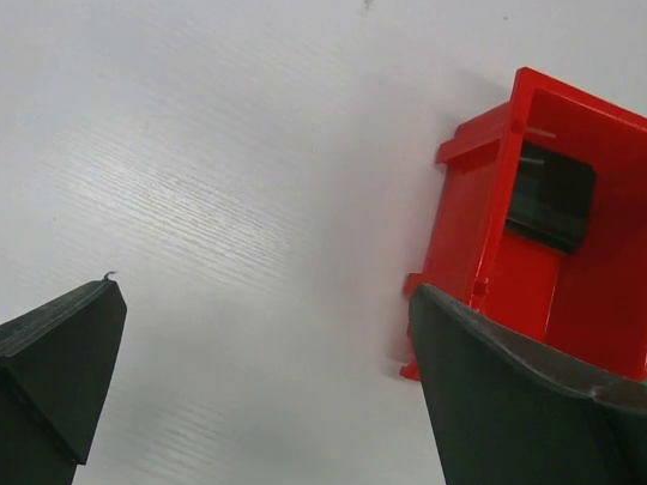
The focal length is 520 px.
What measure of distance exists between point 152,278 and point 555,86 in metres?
0.25

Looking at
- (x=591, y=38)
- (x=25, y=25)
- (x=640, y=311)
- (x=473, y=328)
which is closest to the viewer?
(x=473, y=328)

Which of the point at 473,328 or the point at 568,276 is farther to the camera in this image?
the point at 568,276

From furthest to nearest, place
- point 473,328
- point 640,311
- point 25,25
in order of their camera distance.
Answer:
point 640,311
point 25,25
point 473,328

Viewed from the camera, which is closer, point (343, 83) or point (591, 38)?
point (343, 83)

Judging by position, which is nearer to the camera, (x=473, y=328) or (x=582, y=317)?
(x=473, y=328)

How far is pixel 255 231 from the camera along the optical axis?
0.31 meters

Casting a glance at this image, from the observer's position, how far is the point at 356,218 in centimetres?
33.3

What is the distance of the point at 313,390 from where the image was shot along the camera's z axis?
0.32 m

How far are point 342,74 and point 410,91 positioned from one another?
4.8cm

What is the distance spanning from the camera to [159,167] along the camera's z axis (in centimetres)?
29.8

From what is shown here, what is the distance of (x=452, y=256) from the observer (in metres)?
0.31

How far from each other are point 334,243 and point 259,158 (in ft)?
0.23

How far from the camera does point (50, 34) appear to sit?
0.930 ft

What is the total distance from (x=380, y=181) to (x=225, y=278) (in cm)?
11.7

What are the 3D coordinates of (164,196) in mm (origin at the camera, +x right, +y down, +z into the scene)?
(-93, -27, 298)

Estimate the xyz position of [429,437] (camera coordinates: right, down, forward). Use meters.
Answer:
(0.067, 0.125, 0.340)

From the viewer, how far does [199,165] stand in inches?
11.99

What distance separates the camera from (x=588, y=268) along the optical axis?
35.0 cm

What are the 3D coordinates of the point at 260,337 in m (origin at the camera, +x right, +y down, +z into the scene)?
(-0.038, 0.057, 0.310)

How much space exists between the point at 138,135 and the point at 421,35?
0.20m

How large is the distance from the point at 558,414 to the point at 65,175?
28.2cm

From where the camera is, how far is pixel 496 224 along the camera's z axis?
0.894 feet
